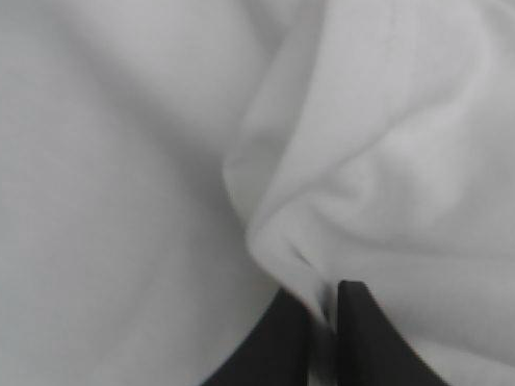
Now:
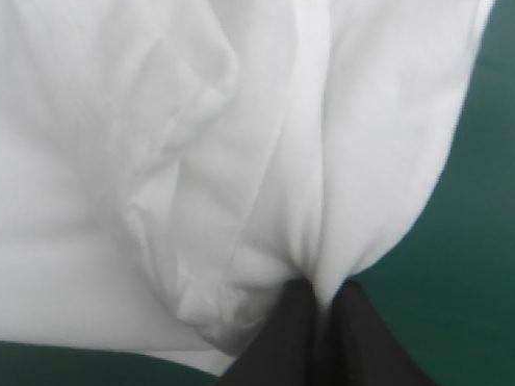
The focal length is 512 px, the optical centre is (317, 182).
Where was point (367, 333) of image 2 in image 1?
on the gripper
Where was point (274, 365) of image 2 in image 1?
on the gripper
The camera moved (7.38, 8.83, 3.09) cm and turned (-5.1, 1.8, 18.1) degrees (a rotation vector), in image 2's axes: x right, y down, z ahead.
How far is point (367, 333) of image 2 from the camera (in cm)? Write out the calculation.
Match in image 1: it moves with the camera, so can't triangulate
Depth: about 9.3 cm
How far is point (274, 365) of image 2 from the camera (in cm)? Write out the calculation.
Match in image 1: it moves with the camera, so can't triangulate
Depth: about 8.2 cm
